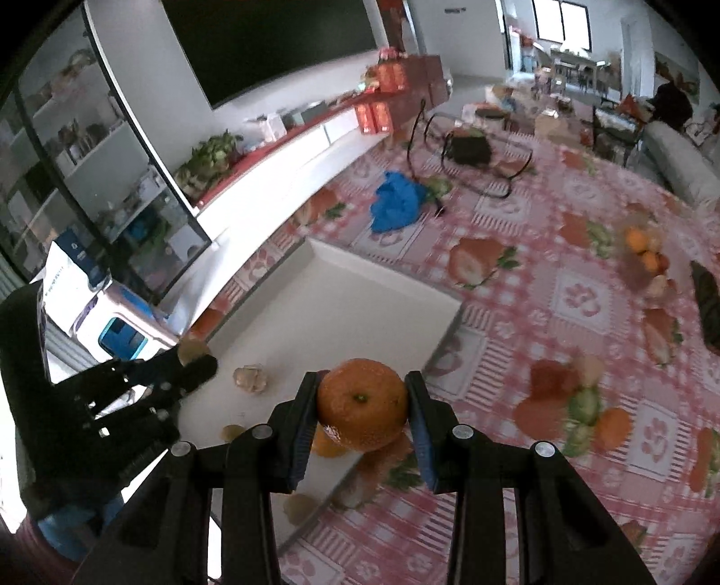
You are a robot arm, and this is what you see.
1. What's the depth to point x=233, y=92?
Close to 119.1 cm.
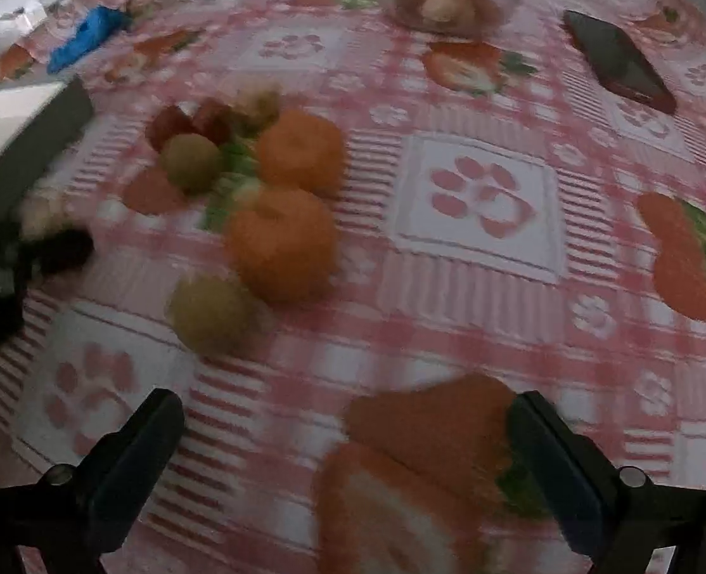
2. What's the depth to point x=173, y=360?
Close to 12.3 cm.
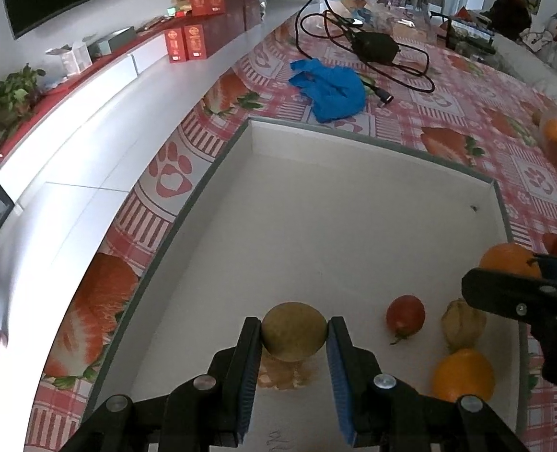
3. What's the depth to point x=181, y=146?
Close to 22.4 cm.
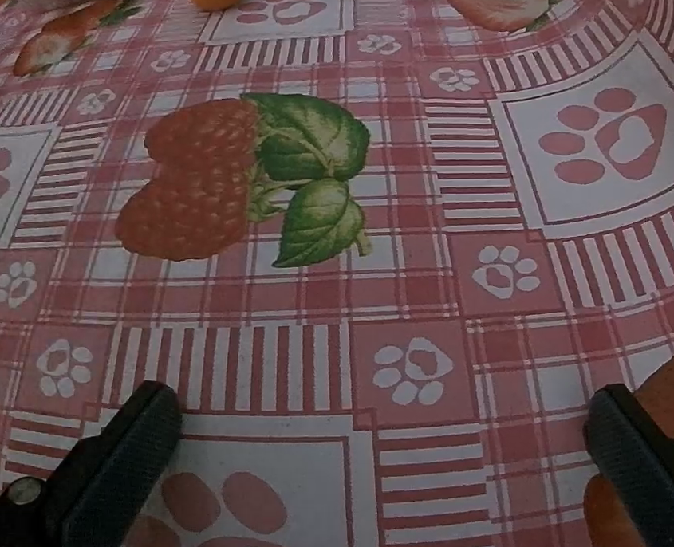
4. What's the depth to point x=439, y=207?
Close to 14.8 cm.
